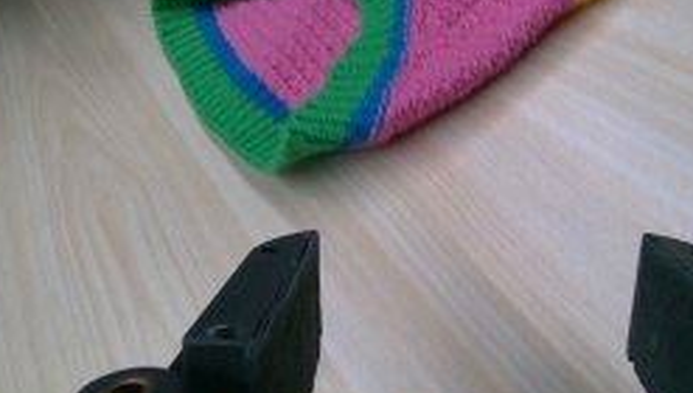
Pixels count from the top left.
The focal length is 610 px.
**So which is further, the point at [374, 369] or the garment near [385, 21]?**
the garment near [385, 21]

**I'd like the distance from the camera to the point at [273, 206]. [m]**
roughly 0.189m

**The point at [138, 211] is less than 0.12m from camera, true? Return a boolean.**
false

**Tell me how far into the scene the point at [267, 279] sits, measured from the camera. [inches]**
roughly 3.3in

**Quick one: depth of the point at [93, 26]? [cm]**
roughly 30.1cm

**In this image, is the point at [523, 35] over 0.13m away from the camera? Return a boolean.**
true

